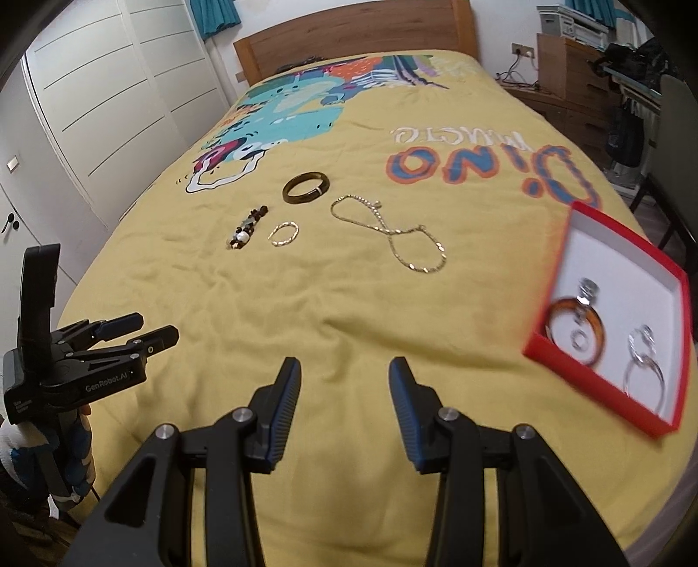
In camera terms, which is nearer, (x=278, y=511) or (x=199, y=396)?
(x=278, y=511)

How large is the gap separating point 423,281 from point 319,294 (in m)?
0.102

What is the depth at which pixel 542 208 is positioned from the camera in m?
0.263

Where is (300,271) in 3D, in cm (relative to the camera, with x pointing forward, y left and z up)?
(28.9, 4.9, 2.4)

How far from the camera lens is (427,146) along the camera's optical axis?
402 millimetres

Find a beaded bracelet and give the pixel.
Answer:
[247,227]

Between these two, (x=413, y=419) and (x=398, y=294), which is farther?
(x=398, y=294)

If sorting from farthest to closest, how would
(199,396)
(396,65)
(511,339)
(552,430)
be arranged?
1. (396,65)
2. (199,396)
3. (511,339)
4. (552,430)

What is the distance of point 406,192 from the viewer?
0.333 metres

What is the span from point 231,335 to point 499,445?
0.261m

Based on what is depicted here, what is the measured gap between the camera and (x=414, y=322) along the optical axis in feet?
0.734

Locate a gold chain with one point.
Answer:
(389, 233)

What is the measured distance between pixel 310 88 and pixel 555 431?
1.416 m

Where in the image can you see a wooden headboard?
[353, 31]

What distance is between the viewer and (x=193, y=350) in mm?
266

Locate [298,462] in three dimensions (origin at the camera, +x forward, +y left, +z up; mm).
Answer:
(172, 35, -128)

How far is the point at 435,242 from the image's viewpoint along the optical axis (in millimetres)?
272

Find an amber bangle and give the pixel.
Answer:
[575, 329]

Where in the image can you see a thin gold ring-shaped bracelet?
(284, 233)

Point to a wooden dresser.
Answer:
(580, 65)

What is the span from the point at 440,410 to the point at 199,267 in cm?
37.2

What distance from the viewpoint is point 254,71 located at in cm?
133.5

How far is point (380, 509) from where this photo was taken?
14.5 centimetres
